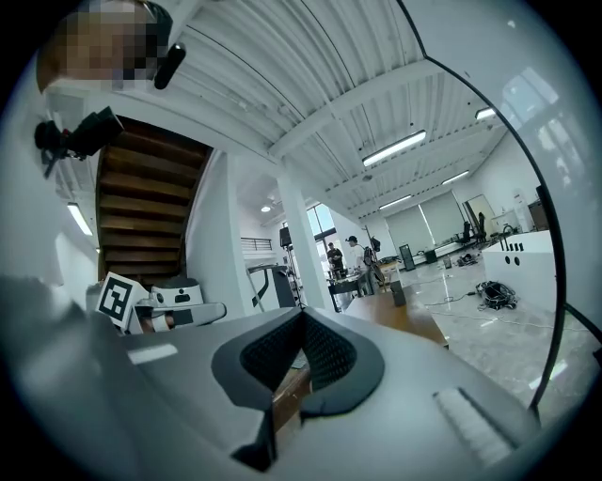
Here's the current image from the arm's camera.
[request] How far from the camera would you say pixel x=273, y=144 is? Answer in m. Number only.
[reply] 1.77
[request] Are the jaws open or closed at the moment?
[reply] They look open, with a gap between the two fingers.
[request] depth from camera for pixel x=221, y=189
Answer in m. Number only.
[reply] 1.37
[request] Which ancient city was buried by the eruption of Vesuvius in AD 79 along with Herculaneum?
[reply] Pompeii was buried in that eruption.
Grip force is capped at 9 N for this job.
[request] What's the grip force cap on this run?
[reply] 9 N
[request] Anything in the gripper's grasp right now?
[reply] No, I can't see it holding anything between its dark fingers.
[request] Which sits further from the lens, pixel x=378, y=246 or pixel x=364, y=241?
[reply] pixel x=364, y=241
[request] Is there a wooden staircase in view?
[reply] Yes, the underside of a brown wooden staircase is on the left.
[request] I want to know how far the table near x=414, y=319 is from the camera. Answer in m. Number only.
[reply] 0.57
